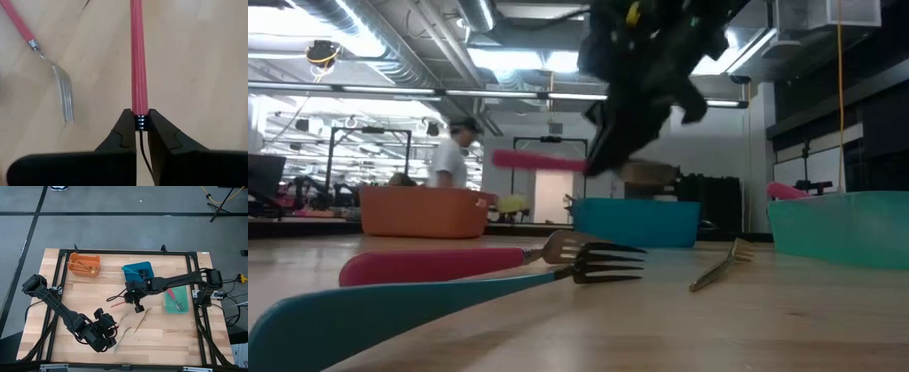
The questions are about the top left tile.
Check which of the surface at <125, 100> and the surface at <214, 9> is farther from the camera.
That would be the surface at <214, 9>.
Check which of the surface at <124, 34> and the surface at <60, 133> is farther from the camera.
That would be the surface at <124, 34>.
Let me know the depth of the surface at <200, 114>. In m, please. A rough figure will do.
It's roughly 0.20m from the lens.
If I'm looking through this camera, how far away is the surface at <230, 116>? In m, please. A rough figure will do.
About 0.21m from the camera.
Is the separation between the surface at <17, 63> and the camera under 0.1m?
No
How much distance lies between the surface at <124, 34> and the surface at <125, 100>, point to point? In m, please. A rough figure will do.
Roughly 0.09m.
